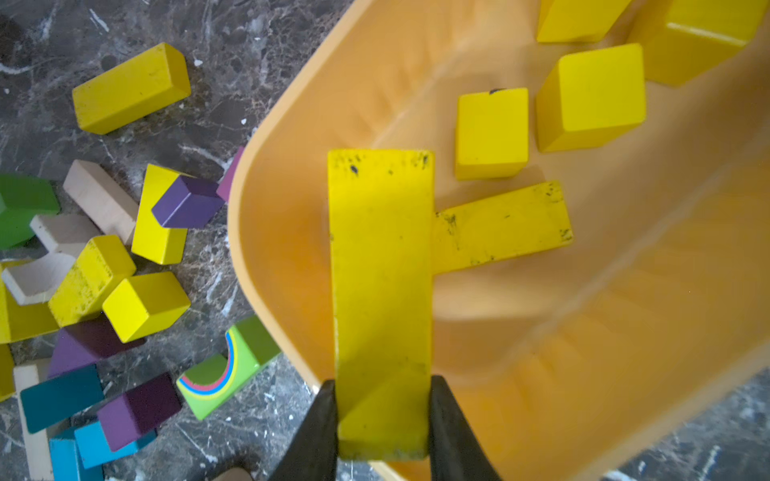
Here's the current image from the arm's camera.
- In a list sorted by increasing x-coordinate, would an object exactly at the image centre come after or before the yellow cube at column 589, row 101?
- Before
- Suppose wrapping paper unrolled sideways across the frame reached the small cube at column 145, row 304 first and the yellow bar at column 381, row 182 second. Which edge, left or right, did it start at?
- Left
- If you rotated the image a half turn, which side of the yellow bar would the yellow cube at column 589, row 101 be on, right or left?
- Left
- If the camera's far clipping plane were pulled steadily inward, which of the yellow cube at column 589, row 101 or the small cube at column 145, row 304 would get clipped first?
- The small cube
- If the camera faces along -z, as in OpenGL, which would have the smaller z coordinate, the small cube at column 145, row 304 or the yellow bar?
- The small cube
